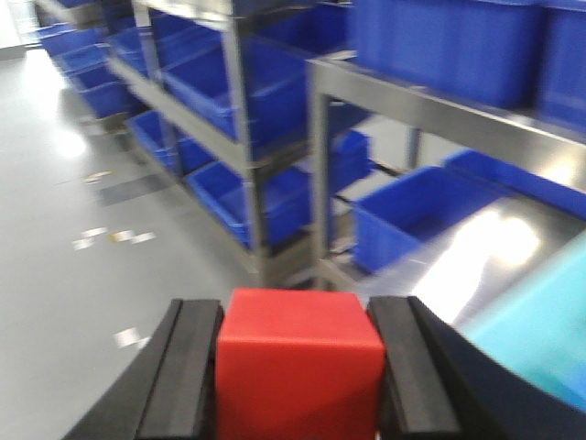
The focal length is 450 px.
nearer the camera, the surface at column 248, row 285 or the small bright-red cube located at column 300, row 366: The small bright-red cube located at column 300, row 366
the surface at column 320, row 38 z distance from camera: 156 centimetres
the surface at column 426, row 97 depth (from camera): 71 centimetres
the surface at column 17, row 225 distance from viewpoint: 197 centimetres
